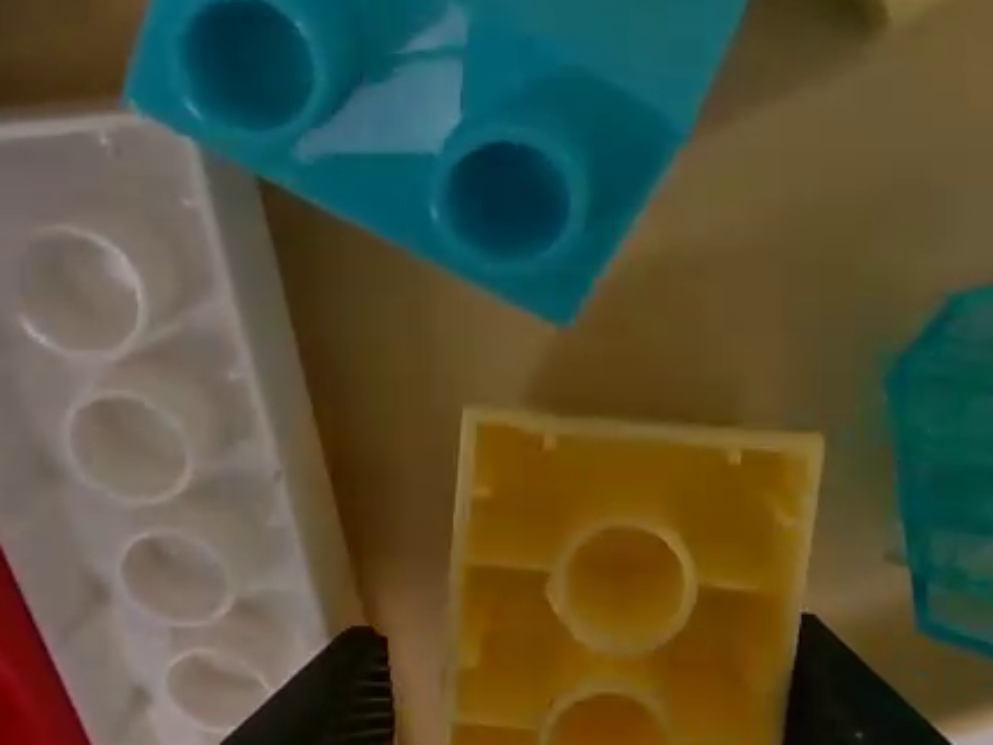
- How far off are the gripper fingertips from the ungripped yellow block? Give it in centimetres.
- I estimate 1.6 cm.
